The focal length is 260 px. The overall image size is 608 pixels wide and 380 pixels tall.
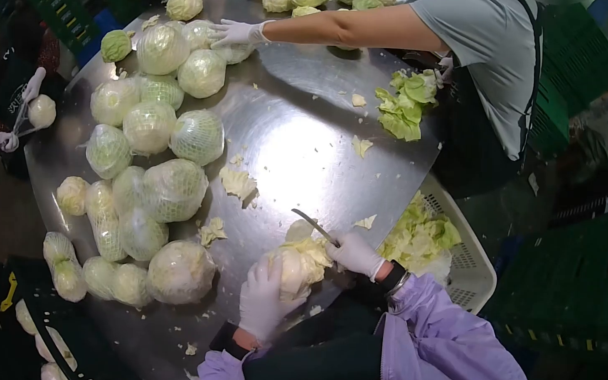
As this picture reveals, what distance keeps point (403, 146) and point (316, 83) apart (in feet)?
0.95

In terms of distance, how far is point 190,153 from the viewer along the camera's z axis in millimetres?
502

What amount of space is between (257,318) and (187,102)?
592mm

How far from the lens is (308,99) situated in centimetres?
64.9

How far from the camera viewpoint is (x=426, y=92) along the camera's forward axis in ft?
2.04

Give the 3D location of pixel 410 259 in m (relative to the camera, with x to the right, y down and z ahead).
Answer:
(0.390, 0.253, 0.853)

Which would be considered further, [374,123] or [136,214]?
[374,123]

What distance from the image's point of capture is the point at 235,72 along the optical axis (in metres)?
0.68

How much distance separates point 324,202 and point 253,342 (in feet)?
1.13

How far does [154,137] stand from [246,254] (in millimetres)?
335

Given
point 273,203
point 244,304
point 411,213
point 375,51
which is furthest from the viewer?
point 411,213

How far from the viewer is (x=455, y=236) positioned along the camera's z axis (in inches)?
33.54

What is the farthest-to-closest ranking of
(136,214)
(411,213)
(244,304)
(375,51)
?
(411,213) > (375,51) > (136,214) > (244,304)

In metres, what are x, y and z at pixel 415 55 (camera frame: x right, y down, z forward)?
(0.347, -0.402, 0.645)

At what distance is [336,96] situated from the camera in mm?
650

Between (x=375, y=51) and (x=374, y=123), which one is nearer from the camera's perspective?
(x=374, y=123)

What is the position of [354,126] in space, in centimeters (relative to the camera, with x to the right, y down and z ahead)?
(13.1, -16.1, 63.4)

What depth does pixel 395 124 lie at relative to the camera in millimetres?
632

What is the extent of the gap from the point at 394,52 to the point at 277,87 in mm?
417

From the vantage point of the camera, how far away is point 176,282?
41.5cm

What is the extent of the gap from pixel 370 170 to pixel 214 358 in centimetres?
52.6

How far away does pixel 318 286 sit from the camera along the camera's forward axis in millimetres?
536
